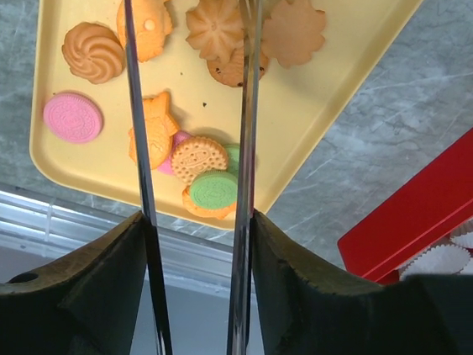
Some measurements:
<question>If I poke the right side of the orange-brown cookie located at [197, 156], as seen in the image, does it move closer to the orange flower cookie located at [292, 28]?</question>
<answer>no</answer>
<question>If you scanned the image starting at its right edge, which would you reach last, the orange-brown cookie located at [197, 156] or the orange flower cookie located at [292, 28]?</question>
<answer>the orange-brown cookie</answer>
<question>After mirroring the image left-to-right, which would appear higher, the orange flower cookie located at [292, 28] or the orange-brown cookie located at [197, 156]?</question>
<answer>the orange flower cookie</answer>
